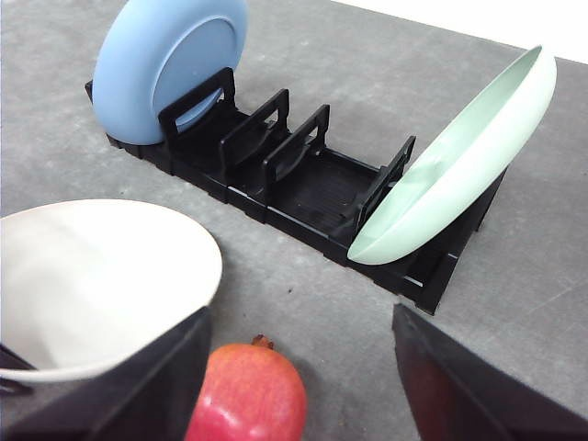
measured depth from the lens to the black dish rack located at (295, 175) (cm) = 43.3
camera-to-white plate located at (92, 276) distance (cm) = 35.9
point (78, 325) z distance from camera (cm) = 33.0
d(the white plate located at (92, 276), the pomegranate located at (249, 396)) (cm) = 20.3
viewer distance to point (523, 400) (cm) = 7.5
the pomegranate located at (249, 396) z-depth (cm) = 23.3
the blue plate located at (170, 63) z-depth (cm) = 36.0
